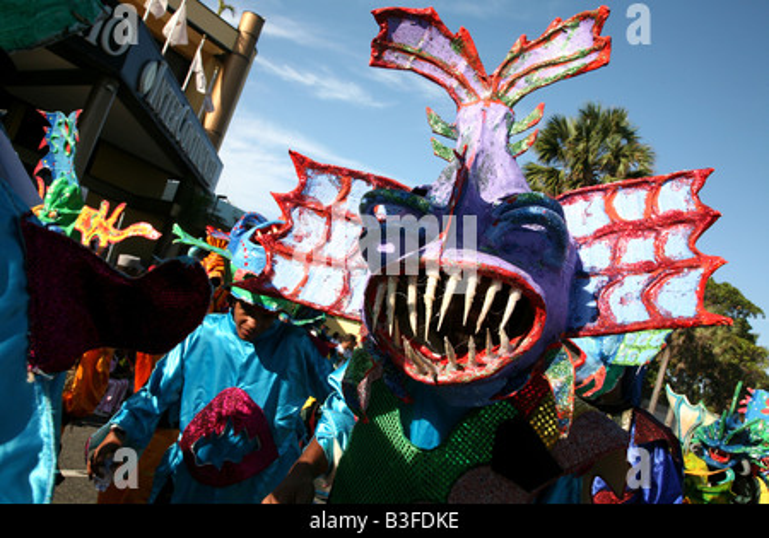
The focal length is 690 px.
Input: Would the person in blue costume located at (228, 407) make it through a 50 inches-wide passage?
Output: Yes.
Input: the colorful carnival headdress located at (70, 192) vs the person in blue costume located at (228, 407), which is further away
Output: The colorful carnival headdress.
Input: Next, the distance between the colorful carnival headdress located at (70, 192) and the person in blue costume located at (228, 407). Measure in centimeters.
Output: 127.0 centimeters.
